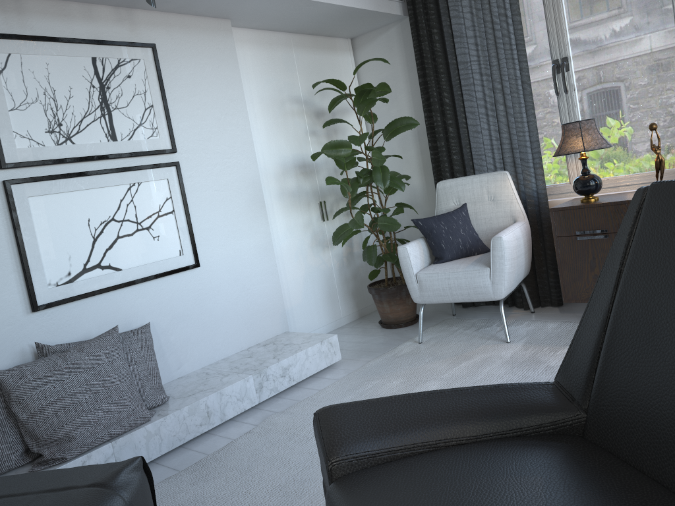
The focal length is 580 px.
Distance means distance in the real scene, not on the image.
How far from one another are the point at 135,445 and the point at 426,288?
1.57 metres

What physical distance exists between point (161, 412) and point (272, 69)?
6.83 ft

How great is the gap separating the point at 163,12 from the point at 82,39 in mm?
483

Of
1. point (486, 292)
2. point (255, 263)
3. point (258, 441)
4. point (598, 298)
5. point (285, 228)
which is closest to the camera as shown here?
point (598, 298)

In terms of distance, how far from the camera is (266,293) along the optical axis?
10.5 feet

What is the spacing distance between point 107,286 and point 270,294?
3.11 feet

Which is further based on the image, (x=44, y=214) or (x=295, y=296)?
(x=295, y=296)

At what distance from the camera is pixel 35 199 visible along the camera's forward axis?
2317mm

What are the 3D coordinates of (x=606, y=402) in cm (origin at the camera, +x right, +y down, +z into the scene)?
(51, 33, 111)

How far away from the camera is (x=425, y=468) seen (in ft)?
3.63

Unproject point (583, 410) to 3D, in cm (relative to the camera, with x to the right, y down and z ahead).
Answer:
(49, 36, 116)

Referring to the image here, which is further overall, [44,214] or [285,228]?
[285,228]

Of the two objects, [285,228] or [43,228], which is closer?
[43,228]

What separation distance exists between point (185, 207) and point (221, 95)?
659 mm

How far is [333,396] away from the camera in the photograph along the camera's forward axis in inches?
101

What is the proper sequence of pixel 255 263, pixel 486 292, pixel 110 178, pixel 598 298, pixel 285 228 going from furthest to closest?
pixel 285 228 → pixel 255 263 → pixel 486 292 → pixel 110 178 → pixel 598 298

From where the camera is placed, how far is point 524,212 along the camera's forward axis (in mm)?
3256

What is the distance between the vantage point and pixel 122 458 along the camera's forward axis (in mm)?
2119

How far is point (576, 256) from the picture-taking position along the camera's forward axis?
284 cm

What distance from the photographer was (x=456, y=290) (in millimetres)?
2954

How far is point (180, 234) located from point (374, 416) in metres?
1.81

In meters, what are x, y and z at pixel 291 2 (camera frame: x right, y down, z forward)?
(-0.24, -1.19, 3.06)

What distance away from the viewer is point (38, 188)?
7.64ft
